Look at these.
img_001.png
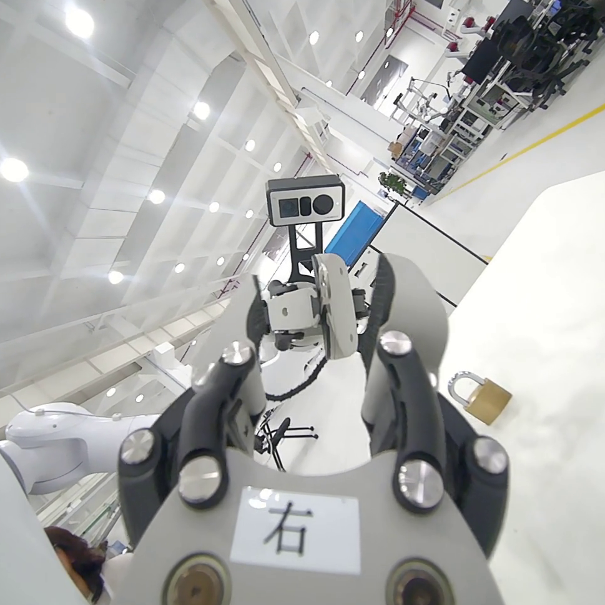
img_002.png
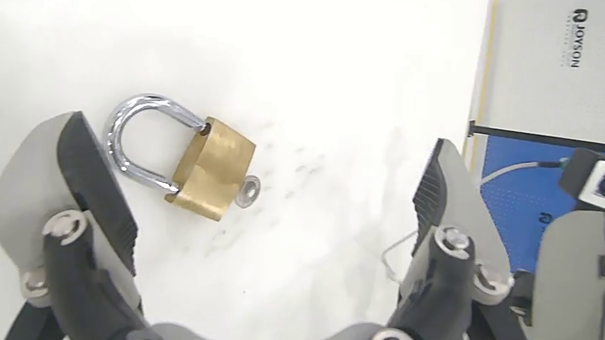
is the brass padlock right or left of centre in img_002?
left
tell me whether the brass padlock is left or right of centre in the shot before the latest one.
right
